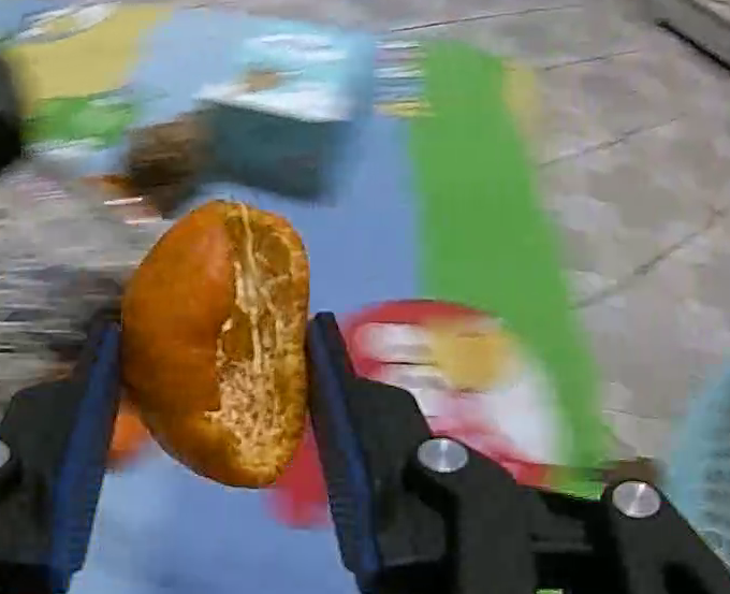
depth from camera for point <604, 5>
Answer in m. Somewhere near 2.034 m.
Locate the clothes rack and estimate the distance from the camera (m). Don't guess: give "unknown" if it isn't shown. unknown
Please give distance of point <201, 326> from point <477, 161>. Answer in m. They're about 0.327 m apart.
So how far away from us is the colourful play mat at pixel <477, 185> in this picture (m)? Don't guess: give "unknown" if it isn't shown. Looks like 0.388 m.
